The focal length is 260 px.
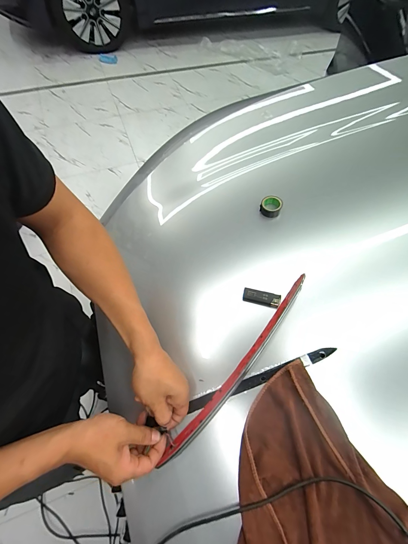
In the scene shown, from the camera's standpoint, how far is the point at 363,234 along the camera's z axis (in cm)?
187.4

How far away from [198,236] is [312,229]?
877 millimetres

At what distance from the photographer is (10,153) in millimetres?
255

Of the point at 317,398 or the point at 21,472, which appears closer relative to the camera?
the point at 21,472

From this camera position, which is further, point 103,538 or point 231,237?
point 231,237

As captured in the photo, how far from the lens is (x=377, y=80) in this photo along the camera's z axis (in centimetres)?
212.9

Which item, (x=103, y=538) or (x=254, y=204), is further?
(x=254, y=204)

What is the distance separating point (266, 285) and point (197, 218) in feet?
2.696

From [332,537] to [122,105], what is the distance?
2783mm

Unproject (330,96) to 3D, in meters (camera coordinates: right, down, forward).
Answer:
(1.099, -1.520, 2.259)

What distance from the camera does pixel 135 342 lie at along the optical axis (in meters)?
0.382

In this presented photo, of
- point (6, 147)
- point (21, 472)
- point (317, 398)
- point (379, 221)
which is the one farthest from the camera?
point (379, 221)

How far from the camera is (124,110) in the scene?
2277 millimetres

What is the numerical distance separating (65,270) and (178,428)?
310mm

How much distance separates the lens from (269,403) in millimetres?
412

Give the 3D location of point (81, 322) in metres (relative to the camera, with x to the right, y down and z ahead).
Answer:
(-0.249, 0.102, 0.531)

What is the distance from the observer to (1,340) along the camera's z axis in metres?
0.291

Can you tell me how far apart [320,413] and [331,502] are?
0.352 feet

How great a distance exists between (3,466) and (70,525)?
44.80 inches

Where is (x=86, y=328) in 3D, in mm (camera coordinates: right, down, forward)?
(-254, 123, 566)

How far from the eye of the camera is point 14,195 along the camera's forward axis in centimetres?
26.9

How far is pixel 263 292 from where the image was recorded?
48.0cm

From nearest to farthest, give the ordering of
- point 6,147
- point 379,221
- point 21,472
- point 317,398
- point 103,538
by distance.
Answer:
1. point 6,147
2. point 21,472
3. point 317,398
4. point 103,538
5. point 379,221
